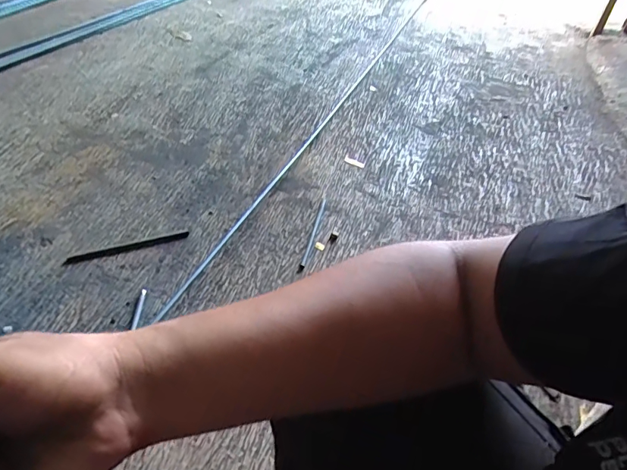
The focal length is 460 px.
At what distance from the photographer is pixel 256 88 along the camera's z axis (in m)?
1.616

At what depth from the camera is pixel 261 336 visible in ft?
0.851

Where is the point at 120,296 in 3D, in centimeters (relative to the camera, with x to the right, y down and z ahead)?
(-37.9, 12.0, 91.5)

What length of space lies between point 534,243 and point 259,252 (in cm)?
80.1

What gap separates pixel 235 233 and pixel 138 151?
1.408 feet

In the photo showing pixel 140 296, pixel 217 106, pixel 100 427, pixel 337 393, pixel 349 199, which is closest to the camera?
pixel 100 427

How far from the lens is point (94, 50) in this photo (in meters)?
1.766

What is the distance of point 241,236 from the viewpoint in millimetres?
1065

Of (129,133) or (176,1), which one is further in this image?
(176,1)

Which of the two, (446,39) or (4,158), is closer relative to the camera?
(4,158)

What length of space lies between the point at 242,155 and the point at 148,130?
29.5 cm

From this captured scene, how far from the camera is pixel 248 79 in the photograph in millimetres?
1679

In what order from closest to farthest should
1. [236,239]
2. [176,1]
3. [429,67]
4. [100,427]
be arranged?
1. [100,427]
2. [236,239]
3. [429,67]
4. [176,1]

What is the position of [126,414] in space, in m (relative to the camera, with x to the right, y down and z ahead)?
(-0.092, 0.088, 0.228)

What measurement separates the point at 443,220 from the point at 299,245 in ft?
1.258

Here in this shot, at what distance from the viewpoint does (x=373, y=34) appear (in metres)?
2.204

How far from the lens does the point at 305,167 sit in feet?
4.224

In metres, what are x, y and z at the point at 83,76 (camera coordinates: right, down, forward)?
(-0.794, -0.544, 1.601)

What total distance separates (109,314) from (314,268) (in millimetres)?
418

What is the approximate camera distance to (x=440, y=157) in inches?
54.52

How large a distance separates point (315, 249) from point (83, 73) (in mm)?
1152

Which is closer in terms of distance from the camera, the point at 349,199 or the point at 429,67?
the point at 349,199

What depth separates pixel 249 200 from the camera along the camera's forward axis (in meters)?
1.159
